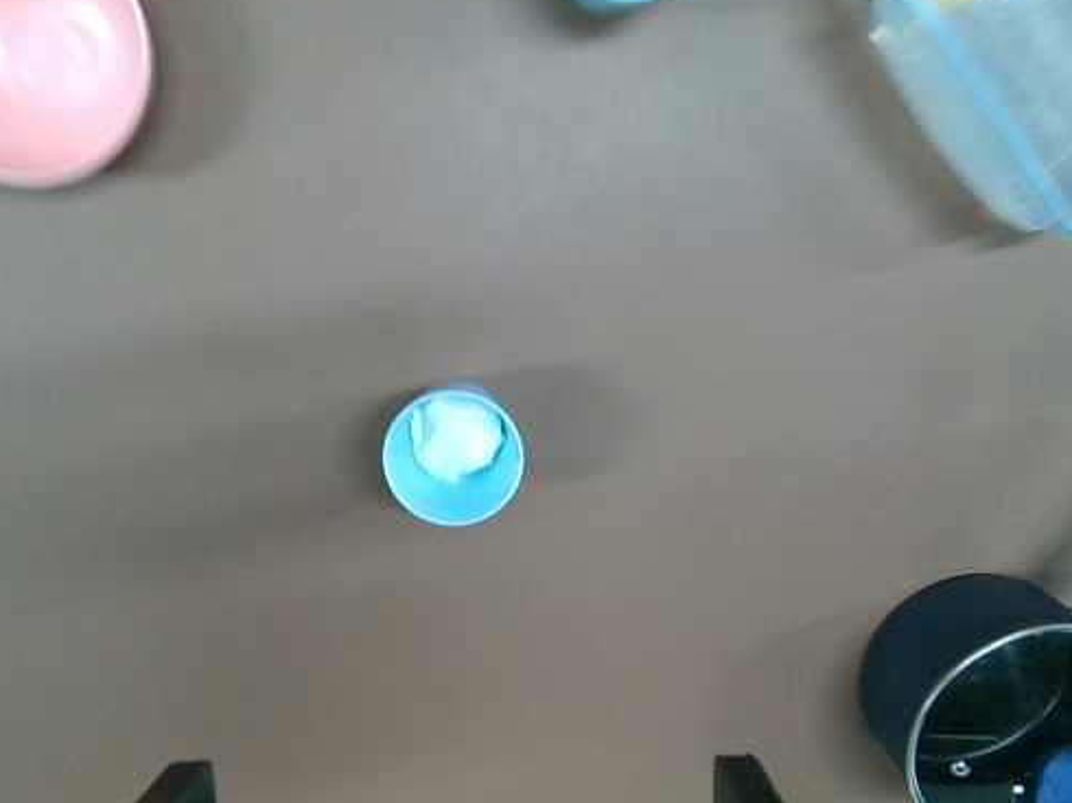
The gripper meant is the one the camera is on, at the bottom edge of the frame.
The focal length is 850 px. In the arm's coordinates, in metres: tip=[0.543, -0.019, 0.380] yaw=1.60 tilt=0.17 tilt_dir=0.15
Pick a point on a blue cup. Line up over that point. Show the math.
Blue cup: pixel (453, 447)
Where the gripper would land: (486, 381)
Gap right in the picture ≈ -0.021 m
Gap up in the picture ≈ -0.037 m
Picture right, in the arm's axes = (cos(yaw), sin(yaw)) = (cos(1.60), sin(1.60)) = (-0.029, 1.000)
Picture up, in the arm's axes = (-sin(yaw), cos(yaw)) = (-1.000, -0.029)
Move = gap right × picture right + gap up × picture up = -0.021 × (-0.029, 1.000) + (-0.037) × (-1.000, -0.029) = (0.038, -0.020) m
Goal = tip + move = (0.543, -0.019) + (0.038, -0.020) = (0.581, -0.039) m
Length of the move = √(0.038² + (-0.020)²) = 0.043 m
Lined up before moving (within 0.02 m)? 0.043 ≥ 0.02, so no
